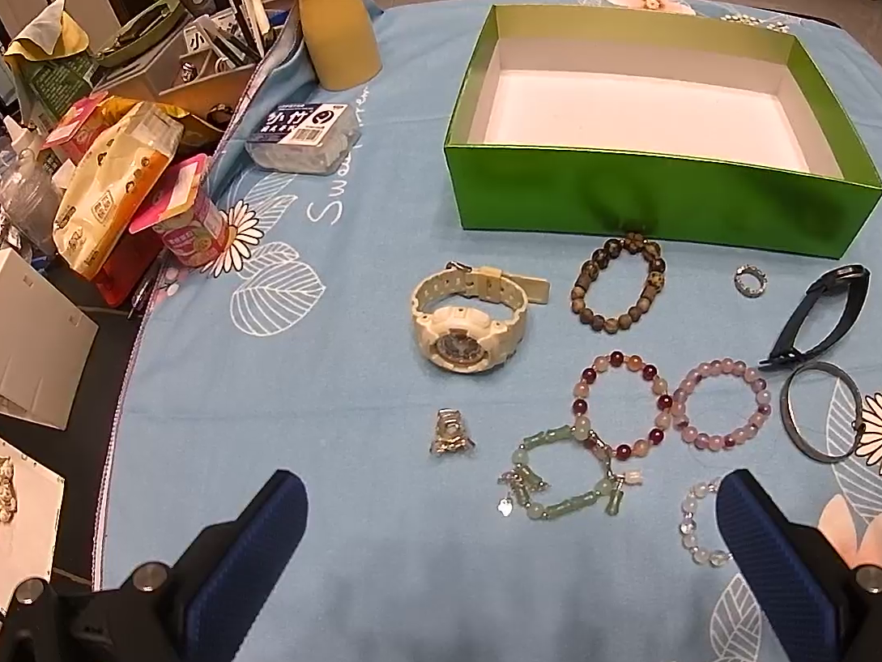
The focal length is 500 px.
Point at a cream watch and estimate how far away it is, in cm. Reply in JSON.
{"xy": [458, 338], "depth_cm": 26.0}
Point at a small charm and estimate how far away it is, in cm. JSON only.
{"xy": [449, 440], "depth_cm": 25.5}
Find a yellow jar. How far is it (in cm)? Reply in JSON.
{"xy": [336, 27], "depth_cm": 38.5}
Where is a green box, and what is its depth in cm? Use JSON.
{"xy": [560, 85], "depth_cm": 40.9}
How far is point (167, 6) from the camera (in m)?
0.386
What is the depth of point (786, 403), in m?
0.255
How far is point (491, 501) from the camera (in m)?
0.244
